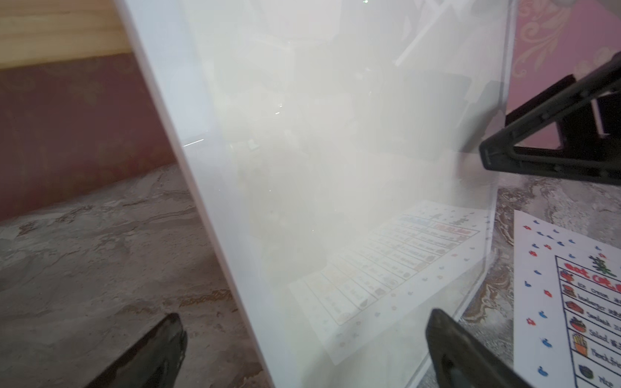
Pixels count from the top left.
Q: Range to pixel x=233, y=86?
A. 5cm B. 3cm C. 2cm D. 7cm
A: D.
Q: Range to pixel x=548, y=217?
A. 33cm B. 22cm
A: A.
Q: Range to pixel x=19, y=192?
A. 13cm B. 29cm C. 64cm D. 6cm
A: B.
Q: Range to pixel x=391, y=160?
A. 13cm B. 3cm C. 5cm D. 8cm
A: A.
